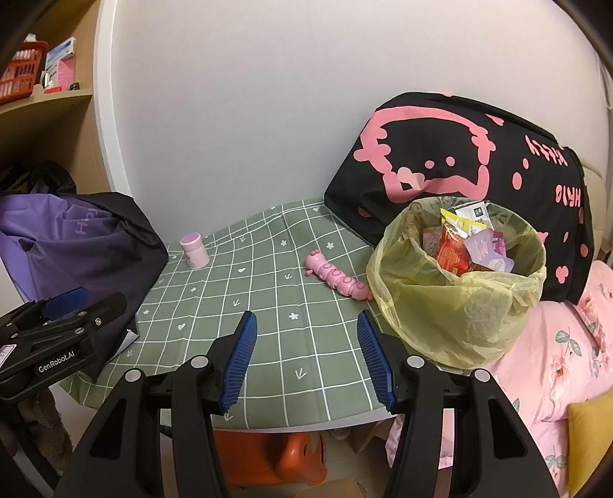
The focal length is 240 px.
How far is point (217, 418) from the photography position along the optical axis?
0.722 feet

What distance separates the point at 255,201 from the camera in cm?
53.5

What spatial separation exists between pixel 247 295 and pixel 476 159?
520mm

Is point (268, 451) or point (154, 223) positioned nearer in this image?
point (268, 451)

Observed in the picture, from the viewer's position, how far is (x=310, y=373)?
0.27 m

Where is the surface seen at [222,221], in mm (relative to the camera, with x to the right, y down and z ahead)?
(-207, -84, 556)

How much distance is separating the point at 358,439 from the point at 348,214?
764 mm

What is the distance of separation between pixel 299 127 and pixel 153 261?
452 mm

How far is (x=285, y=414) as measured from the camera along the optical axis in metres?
0.23

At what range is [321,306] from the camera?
1.195 ft

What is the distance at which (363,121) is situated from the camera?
44.7cm

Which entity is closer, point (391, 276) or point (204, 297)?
point (391, 276)

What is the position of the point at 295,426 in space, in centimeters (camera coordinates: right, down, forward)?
(-1.2, 19.4, 21.8)

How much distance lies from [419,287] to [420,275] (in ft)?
0.04

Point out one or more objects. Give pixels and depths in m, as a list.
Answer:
- yellow bag (456, 303): 0.201 m
- orange stool (291, 456): 0.352 m

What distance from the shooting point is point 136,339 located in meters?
0.32

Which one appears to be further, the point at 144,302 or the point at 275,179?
the point at 275,179

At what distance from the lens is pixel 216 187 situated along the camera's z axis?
50.7 cm
